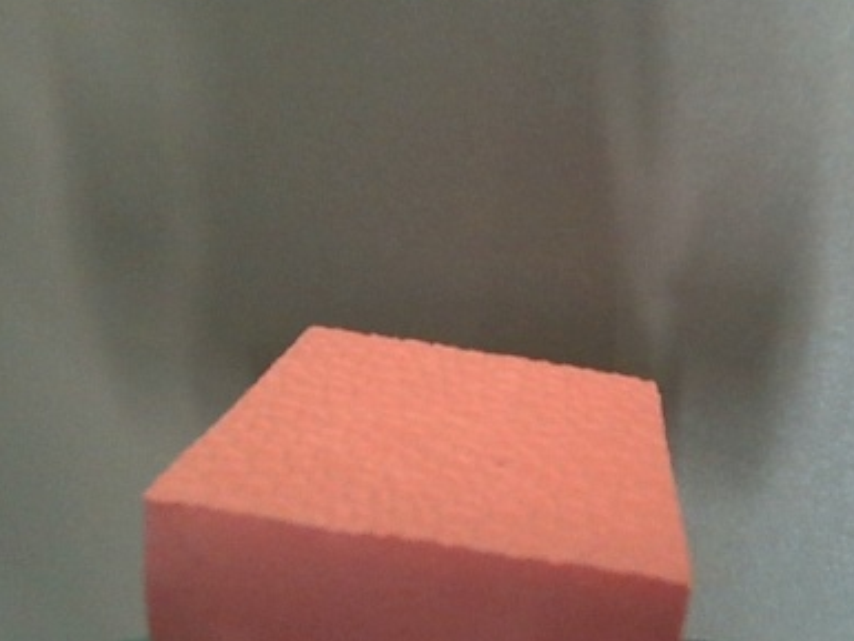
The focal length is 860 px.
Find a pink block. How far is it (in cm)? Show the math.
Pixel: (420, 557)
Edges: (147, 573), (688, 573)
Size in the image = 688 - 147 = 541 px
Actual size ≈ 5.9 cm
Distance = focal length * actual size / size in the image = 860 * 5.9 / 541 = 9.4 cm
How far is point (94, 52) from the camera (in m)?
0.176
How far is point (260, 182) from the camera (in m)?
0.173
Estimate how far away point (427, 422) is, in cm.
11.5
